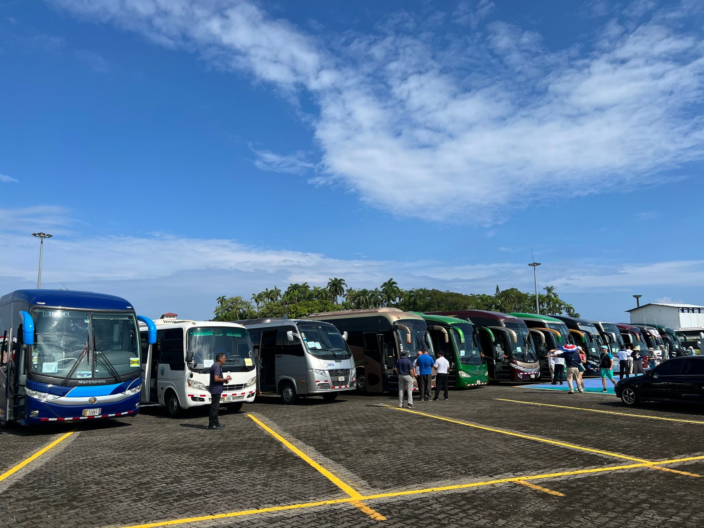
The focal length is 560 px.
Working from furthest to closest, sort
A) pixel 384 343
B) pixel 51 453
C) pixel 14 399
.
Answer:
pixel 384 343, pixel 14 399, pixel 51 453

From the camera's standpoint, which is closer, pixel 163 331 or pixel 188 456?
pixel 188 456

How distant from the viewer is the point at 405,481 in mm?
7316

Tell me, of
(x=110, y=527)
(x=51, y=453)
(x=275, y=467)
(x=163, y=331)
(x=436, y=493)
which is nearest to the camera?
(x=110, y=527)

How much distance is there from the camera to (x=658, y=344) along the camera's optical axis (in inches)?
1608

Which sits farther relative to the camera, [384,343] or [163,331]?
[384,343]

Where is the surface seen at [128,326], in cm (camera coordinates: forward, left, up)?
(1395, 554, -156)

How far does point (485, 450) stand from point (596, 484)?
2527 millimetres

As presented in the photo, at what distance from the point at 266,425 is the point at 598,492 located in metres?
8.48

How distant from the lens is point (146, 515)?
602cm

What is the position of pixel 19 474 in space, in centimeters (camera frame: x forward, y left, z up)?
(814, 482, -305)

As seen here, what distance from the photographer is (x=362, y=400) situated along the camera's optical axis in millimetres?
19844

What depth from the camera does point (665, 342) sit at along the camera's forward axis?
4534 centimetres

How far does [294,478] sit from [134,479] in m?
2.20

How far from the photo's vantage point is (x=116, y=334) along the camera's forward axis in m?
13.6

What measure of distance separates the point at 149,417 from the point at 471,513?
12695 millimetres

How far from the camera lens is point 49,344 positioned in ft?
40.7

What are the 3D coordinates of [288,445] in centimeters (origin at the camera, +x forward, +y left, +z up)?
(1024, 116, -331)

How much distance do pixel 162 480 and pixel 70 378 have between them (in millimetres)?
5978

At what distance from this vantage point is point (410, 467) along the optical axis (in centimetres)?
814

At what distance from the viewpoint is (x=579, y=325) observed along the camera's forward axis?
31.7 metres

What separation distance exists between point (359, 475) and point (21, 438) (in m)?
8.50
